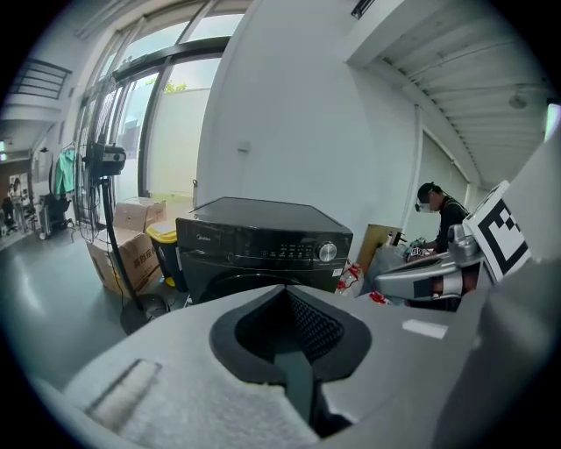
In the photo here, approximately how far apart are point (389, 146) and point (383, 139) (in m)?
0.115

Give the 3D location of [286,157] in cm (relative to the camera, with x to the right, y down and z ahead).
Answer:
(3.2, -51.7, 100.1)

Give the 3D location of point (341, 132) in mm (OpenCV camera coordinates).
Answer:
(524, -789, 989)

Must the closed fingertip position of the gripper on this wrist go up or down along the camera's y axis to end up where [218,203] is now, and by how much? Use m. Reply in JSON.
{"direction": "up", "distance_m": 0.138}

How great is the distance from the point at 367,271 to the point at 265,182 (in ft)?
5.178

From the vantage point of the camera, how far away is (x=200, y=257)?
0.377m

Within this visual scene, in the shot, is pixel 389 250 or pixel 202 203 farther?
pixel 389 250

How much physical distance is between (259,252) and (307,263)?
15.9cm

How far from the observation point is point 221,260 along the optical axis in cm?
38.2

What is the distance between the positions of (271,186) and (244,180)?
0.225m

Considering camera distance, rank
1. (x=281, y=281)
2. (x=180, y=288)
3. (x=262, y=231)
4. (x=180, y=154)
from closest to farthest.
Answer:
(x=262, y=231), (x=281, y=281), (x=180, y=288), (x=180, y=154)

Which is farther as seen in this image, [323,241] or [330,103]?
[330,103]

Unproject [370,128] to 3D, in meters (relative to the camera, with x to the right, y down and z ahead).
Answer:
(0.868, -0.922, 1.005)

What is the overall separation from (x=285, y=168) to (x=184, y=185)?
3.415ft

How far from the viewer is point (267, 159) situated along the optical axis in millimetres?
990

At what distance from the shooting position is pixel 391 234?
123.4 cm

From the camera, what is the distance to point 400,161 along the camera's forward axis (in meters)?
1.144

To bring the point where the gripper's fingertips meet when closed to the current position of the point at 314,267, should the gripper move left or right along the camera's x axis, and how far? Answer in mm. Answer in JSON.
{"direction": "right", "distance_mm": 99}

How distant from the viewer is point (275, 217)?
47.6cm

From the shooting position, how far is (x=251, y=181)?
3.368ft

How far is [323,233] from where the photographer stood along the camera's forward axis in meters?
0.393

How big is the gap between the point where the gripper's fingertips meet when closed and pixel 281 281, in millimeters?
339

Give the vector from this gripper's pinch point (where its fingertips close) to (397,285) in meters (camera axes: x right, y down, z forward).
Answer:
(0.114, 0.014, -0.003)

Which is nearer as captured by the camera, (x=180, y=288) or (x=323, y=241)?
(x=323, y=241)

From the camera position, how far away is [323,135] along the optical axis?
981 mm

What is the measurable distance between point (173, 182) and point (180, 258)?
124.7 cm

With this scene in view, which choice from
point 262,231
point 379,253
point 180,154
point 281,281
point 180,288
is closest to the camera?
point 262,231
